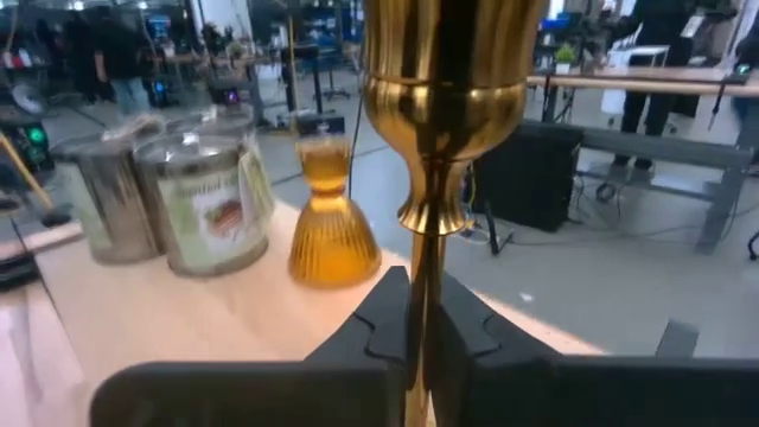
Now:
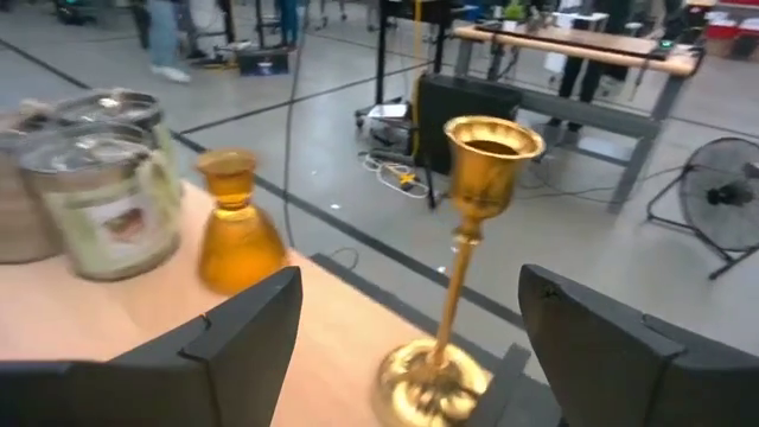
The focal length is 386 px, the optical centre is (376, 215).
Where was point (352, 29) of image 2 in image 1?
hidden
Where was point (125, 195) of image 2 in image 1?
[226, 184]
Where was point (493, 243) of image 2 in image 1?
[567, 289]
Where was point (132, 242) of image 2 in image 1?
[229, 236]
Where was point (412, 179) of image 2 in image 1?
[472, 225]
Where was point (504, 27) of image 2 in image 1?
[557, 71]
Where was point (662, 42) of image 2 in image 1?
[737, 67]
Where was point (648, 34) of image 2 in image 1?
[717, 64]
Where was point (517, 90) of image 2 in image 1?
[577, 130]
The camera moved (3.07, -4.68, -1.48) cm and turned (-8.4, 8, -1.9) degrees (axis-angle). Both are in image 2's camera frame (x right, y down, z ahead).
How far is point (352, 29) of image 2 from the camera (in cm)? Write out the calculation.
In image 1: hidden, so can't triangulate
Depth by eye: about 623.0 cm
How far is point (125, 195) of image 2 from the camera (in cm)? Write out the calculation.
In image 1: (226, 184)
Lens distortion: small
Corrected for the turn = (226, 184) rotated by (8.4, -8, 1.9) degrees = (157, 115)
Disparity in y = 115 - 195 = -80 px
Pixels from centre = 115 - 215 = -100 px
Depth = (focal length * move down - pixels from centre * move ahead) / disparity = (386 * (-4.68) - (-100) * (-1.48)) / (-80) = (-1806.48 - 148) / (-80) = -1954.48 / (-80) = 24.4 cm
